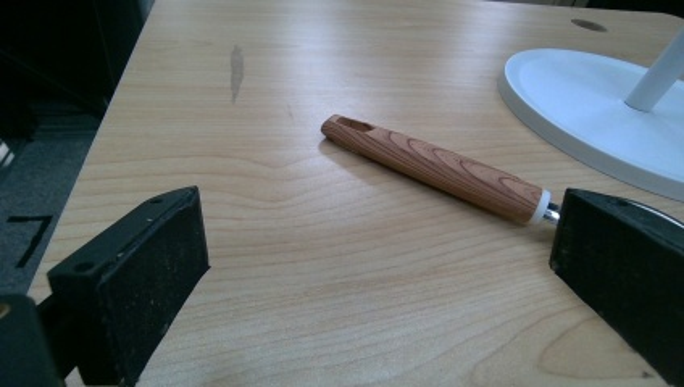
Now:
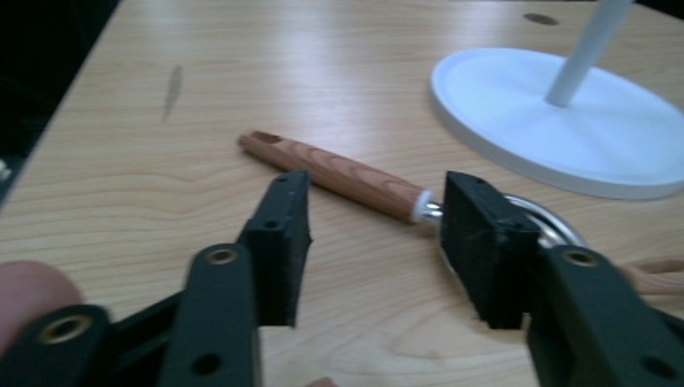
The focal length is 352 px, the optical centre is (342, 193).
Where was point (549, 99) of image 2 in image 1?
[630, 103]
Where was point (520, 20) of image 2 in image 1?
[568, 25]
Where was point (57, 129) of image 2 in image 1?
[120, 104]
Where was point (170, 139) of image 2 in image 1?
[243, 121]
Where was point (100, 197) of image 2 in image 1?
[180, 179]
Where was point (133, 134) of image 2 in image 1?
[202, 114]
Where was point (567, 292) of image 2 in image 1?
on the gripper
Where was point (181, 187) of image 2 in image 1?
[267, 173]
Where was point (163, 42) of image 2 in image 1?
[216, 23]
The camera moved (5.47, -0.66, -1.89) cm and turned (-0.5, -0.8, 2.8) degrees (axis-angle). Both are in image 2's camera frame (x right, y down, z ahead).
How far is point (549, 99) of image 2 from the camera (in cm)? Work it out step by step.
In image 1: (630, 103)
Lens distortion: small
With the camera's turn undone = (630, 103) rotated by (0.5, 0.8, -2.8) degrees = (634, 84)
Parallax in x = 634 - 549 = 85 px
Pixels from centre = 634 - 342 = 292 px
Depth = (focal length * move right - pixels from centre * move ahead) / parallax = (352 * 5.47 - 292 * (-1.89)) / 85 = (1925.44 - (-551.88)) / 85 = 2477.32 / 85 = 29.1 cm
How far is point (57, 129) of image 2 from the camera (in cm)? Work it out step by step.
In image 1: (120, 104)
Lens distortion: small
With the camera's turn undone = (120, 104) rotated by (0.5, 0.8, -2.8) degrees = (122, 112)
Parallax in x = 122 - 57 = 65 px
Pixels from centre = 122 - 342 = -220 px
Depth = (focal length * move right - pixels from centre * move ahead) / parallax = (352 * 5.47 - (-220) * (-1.89)) / 65 = (1925.44 - 415.8) / 65 = 1509.64 / 65 = 23.2 cm
